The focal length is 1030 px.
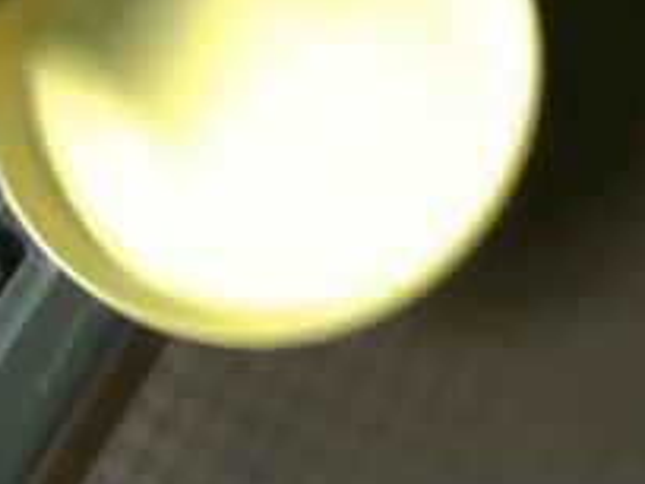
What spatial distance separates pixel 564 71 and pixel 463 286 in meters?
0.113

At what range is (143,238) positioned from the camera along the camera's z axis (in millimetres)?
371

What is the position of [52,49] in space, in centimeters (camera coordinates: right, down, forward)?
(-9.5, -6.9, 36.9)

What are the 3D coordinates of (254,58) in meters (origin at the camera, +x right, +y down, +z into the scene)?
(-0.023, -0.064, 0.358)

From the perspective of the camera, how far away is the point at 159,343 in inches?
18.62

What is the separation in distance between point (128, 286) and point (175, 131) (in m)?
0.056

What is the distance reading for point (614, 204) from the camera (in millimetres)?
418

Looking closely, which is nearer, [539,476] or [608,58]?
[539,476]

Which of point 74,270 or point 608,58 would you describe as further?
point 608,58

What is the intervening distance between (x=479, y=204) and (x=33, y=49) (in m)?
0.168

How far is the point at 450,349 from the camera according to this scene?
0.418 meters

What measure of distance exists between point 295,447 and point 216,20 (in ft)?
0.573

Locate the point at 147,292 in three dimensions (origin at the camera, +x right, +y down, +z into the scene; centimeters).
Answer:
(-6.0, 1.7, 36.6)

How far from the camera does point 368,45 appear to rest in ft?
1.134

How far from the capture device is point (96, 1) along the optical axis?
364mm

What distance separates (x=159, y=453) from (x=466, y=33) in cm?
22.7

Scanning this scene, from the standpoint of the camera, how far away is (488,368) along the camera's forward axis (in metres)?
0.408

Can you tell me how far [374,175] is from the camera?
1.120 feet

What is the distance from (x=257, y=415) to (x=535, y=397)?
11.7cm

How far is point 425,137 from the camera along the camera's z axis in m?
0.335
